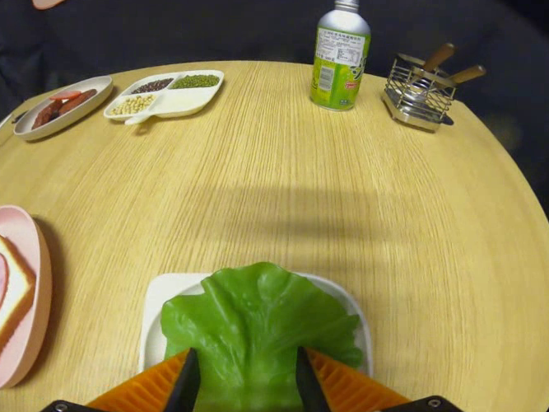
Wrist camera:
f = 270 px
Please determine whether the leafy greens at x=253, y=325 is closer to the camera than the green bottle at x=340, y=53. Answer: Yes
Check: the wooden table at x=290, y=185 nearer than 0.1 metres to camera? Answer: No
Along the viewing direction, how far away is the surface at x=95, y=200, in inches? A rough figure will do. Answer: Around 8 inches.
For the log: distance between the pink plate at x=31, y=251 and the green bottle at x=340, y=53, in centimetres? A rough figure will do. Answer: approx 37 centimetres
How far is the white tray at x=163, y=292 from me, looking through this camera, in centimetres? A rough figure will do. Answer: The camera is 16 centimetres from the white tray at x=163, y=292.
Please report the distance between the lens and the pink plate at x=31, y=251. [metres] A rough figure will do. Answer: Its depth is about 0.16 metres.
